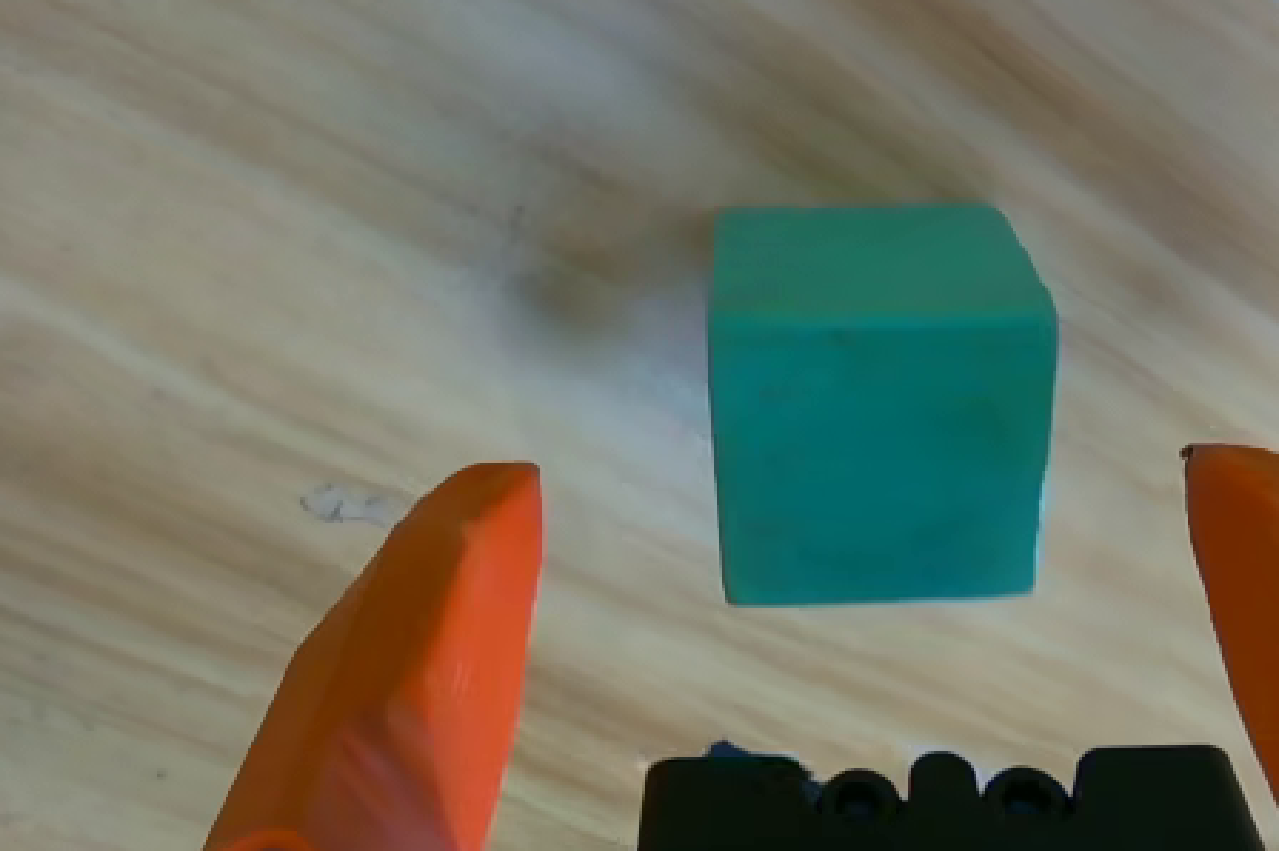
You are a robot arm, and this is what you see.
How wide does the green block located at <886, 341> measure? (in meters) Something like 0.039 meters.
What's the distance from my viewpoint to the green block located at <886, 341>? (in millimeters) I'd say 127 millimeters.
